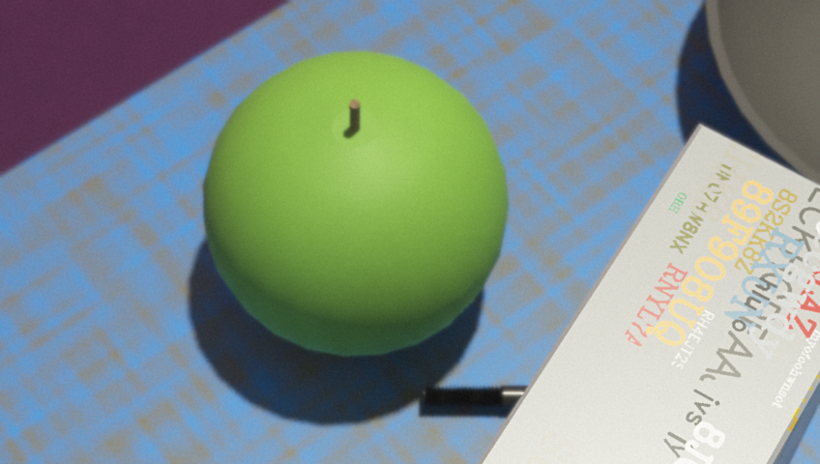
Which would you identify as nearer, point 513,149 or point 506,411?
point 506,411

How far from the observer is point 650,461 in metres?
0.284

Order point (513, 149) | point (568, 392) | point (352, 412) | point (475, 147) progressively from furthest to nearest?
point (513, 149) → point (352, 412) → point (475, 147) → point (568, 392)

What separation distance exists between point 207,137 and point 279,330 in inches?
3.25

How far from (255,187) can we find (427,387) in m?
0.074

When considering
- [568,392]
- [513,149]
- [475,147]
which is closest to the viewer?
[568,392]

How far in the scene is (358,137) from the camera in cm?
44.2

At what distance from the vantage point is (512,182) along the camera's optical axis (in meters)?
0.518

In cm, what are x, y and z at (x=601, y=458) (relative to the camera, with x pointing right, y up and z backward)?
(2.8, -3.4, -28.4)

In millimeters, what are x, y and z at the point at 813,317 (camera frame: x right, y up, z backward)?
(62, -13, -297)

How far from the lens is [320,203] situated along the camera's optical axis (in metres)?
0.438

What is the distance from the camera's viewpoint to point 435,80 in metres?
0.463

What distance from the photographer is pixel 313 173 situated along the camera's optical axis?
44.0 centimetres

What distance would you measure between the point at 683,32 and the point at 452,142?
0.398ft

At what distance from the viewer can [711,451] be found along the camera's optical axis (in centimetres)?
28.5

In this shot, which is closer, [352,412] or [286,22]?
[352,412]

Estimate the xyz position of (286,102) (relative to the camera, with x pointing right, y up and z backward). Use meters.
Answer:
(-0.029, 0.030, -0.451)

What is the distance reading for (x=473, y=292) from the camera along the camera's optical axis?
0.464 meters

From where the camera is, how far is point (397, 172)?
0.440 m

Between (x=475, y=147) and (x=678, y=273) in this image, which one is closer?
(x=678, y=273)

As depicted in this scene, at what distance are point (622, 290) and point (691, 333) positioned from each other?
0.013 metres

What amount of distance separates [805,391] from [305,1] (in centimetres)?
28.5

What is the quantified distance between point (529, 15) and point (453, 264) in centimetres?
12.1
